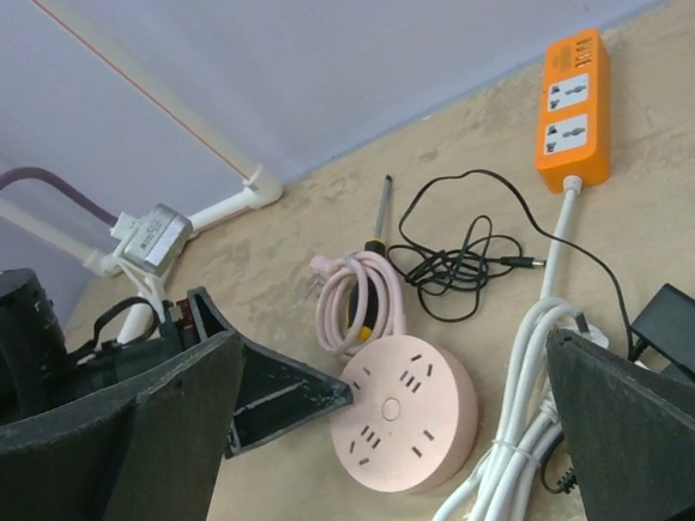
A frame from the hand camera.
1. Starting your eye at the pink adapter in the image and moving it to the orange power strip, does your gaze move left or right?
Right.
2. Suppose this picture is shown in an ordinary, unmirrored preview. Does the pink adapter appear on the right or left side of the orange power strip?
Left.
3. Suppose the picture is drawn on a screen starting at its bottom row. Which shows up first, the pink adapter or the orange power strip?
The pink adapter.
